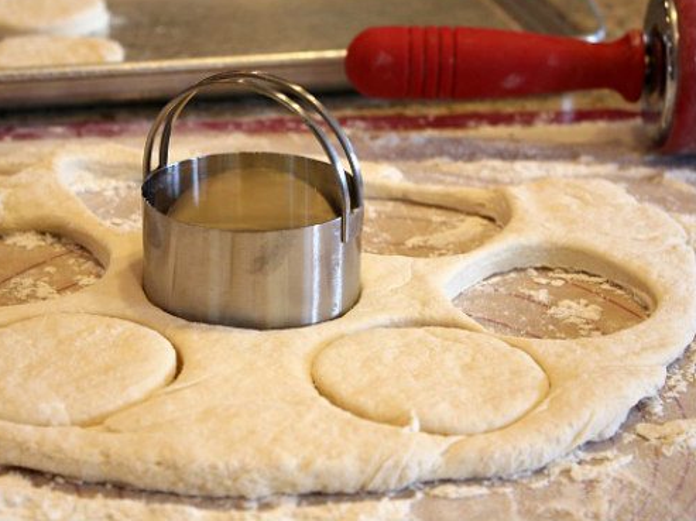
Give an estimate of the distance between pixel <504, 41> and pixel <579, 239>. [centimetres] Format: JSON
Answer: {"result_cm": 11.2}
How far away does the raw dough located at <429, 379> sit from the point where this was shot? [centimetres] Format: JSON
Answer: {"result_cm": 49.5}
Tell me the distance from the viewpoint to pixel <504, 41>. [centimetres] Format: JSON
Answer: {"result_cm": 66.5}
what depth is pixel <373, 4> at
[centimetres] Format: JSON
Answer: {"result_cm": 80.9}
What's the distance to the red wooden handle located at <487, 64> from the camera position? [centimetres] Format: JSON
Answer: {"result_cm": 66.3}
